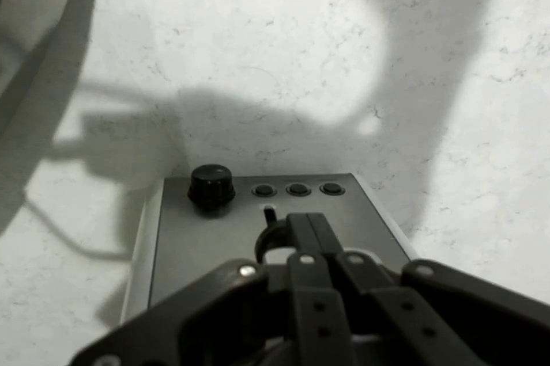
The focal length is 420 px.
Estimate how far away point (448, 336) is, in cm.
8.7
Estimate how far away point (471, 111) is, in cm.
30.2
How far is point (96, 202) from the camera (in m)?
0.318
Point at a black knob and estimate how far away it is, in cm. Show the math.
Pixel: (213, 188)
Opposite edges: (205, 165), (214, 209)
Apparent size = √((214 - 205)² + (209 - 165)²) = 45 px
Physical size ≈ 2.8 cm
Distance from the camera = focal length · physical size / apparent size = 420 · 2.8 / 45 = 26.1 cm
